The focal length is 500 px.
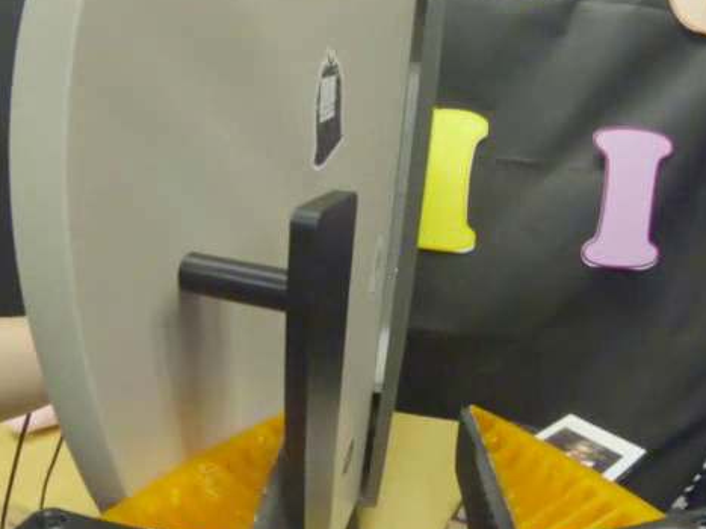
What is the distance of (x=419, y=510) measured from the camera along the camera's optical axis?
62.8cm

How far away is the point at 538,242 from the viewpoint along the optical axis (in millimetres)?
823

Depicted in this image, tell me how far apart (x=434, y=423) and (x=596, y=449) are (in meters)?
0.321

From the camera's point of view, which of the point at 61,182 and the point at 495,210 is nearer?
the point at 61,182

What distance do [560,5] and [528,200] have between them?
41.1 cm

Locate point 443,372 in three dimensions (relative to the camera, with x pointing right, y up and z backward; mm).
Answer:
(173, -232, -918)

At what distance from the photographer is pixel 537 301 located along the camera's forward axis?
2.772 ft

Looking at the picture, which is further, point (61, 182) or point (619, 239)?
point (619, 239)

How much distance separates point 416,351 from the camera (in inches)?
36.17

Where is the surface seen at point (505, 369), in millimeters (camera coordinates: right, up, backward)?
(287, -222, -887)

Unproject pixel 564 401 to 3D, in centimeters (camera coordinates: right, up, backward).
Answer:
(41.2, -30.1, -87.6)

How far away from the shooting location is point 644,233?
2.527ft

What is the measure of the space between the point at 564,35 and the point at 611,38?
0.087 metres

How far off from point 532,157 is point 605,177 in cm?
13.5

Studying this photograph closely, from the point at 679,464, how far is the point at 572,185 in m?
0.758

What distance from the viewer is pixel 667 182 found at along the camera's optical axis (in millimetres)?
740

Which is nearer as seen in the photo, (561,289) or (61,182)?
(61,182)

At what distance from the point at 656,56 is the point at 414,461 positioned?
894 mm

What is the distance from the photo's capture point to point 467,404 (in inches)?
36.24

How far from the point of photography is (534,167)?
79.8cm

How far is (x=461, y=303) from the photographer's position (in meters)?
0.877
